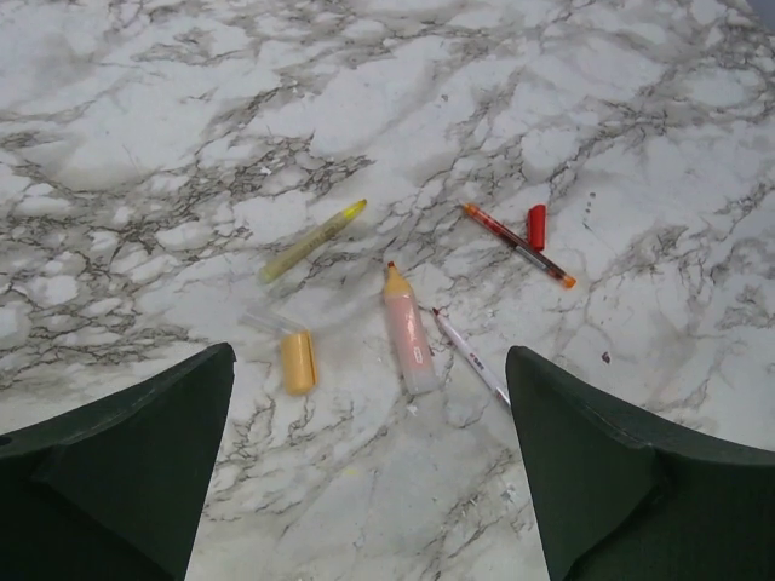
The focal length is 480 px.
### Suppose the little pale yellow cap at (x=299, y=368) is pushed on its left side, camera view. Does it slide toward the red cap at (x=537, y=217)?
Yes

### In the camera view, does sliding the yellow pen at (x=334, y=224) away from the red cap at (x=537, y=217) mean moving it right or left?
Left

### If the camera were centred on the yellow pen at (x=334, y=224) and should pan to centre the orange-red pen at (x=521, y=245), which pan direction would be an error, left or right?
Left

